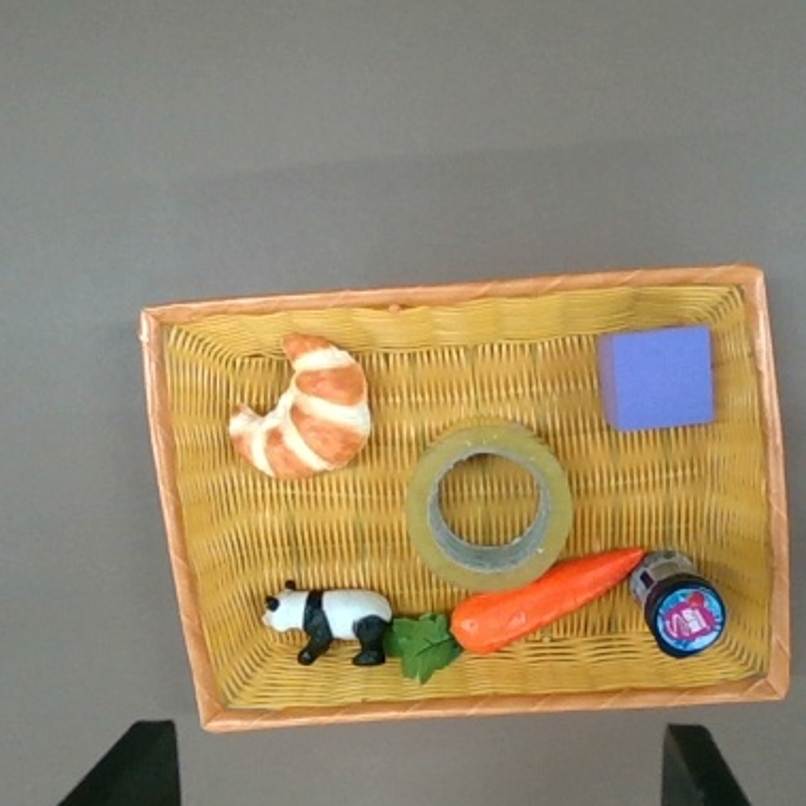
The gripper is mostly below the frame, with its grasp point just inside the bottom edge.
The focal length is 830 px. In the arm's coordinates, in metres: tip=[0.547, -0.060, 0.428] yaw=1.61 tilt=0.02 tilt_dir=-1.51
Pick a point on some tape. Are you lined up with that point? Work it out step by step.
Tape: at (428, 509)
Going straight down, the gripper lands at: (469, 495)
Offset right in the image: about -0.026 m
Offset up in the image: about -0.003 m
Image right, in the arm's axes = (cos(yaw), sin(yaw)) = (cos(1.61), sin(1.61)) = (-0.039, 0.999)
Image up, in the arm's axes = (-sin(yaw), cos(yaw)) = (-0.999, -0.039)
Move = offset right * image right + offset up * image up = -0.026 * (-0.039, 0.999) + (-0.003) * (-0.999, -0.039) = (0.004, -0.026) m
New position = tip + move = (0.547, -0.060) + (0.004, -0.026) = (0.551, -0.086) m
Distance to move = sqrt(0.004^2 + (-0.026)^2) = 0.026 m
Lined up (within 0.02 m)? 0.026 >= 0.02, so no
